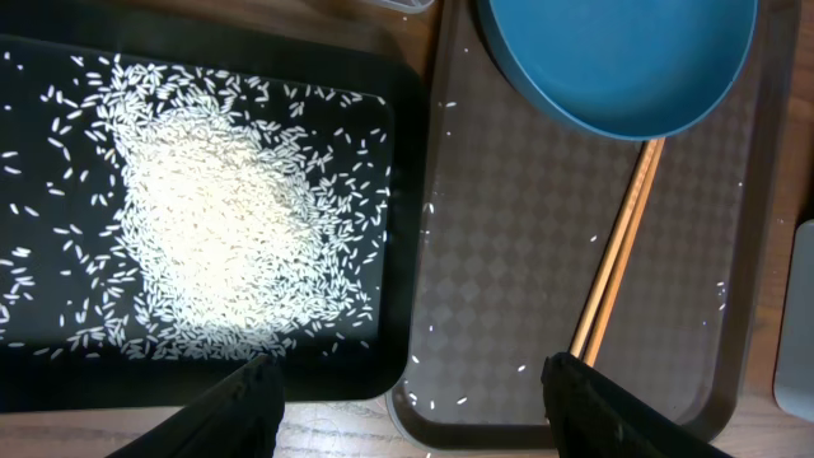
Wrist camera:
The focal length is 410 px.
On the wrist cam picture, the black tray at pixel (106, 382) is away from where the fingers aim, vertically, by 9.2 centimeters down.
